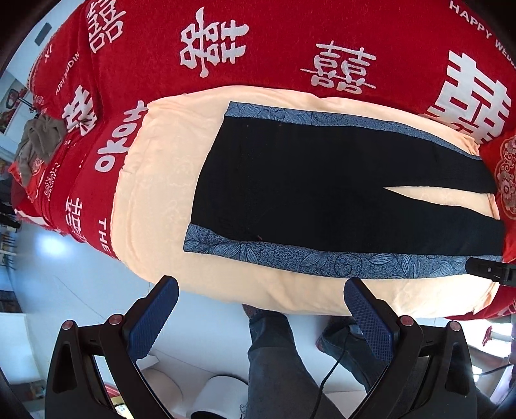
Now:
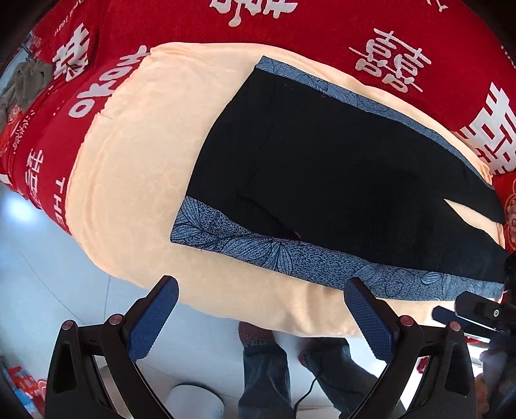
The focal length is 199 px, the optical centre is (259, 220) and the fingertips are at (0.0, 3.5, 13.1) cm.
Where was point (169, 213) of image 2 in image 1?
[183, 234]
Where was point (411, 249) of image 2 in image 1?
[358, 236]
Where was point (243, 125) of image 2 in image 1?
[219, 168]
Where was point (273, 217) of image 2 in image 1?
[243, 228]
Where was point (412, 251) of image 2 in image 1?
[359, 238]
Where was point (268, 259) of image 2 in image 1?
[241, 255]
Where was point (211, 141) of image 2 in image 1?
[201, 182]
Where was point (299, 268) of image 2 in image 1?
[262, 259]
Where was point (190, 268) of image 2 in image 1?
[198, 267]
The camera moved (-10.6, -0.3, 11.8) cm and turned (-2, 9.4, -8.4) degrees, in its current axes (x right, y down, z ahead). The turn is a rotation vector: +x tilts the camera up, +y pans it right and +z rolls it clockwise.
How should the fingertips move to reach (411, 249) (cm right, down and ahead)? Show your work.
Match in image 1: (358, 236)
Lens distortion: too large to triangulate
Estimated depth ≈ 21.6 cm
Right of the camera ≈ 21.5 cm
Down from the camera ≈ 4.2 cm
Offset = (right, down, depth) − fingertips = (21.5, 4.2, 21.6) − (0.0, 3.5, 13.1) = (21.5, 0.7, 8.5) cm
Is that point where the fingertips would close? no
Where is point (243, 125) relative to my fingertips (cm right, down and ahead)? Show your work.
Match in image 1: (219, 168)
Lens distortion: small
Without the rotation = (219, 168) rotated by (2, -9.4, 8.4) degrees = (192, 150)
Disparity in x = 192 − 243 = -51 px
Pixels from centre = 192 − 259 = -67 px
Depth = (focal length × move right − pixels from centre × move ahead) / disparity = (199 × (-10.6) − (-67) × 11.8) / (-51) = (-2109.4 − (-790.6)) / (-51) = -1318.8 / (-51) = 25.9 cm
Right of the camera ≈ -2.3 cm
Down from the camera ≈ -13.5 cm
Offset = (right, down, depth) − fingertips = (-2.3, -13.5, 25.9) − (0.0, 3.5, 13.1) = (-2.3, -17.0, 12.8) cm
Is that point where the fingertips would close? no
